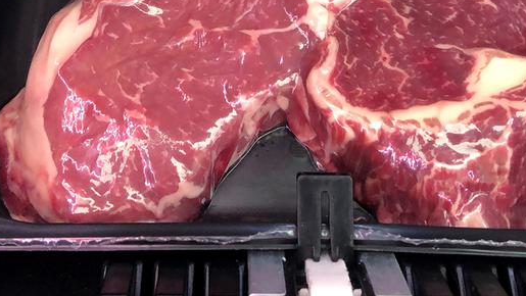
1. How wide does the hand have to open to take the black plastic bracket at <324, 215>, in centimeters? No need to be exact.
2 centimeters.
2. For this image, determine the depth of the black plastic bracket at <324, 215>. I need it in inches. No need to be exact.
13 inches.
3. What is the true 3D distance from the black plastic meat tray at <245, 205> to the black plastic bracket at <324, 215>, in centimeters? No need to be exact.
7 centimeters.
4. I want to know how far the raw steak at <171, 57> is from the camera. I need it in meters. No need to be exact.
0.38 meters.
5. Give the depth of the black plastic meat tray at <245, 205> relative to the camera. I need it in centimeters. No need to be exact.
39 centimeters.
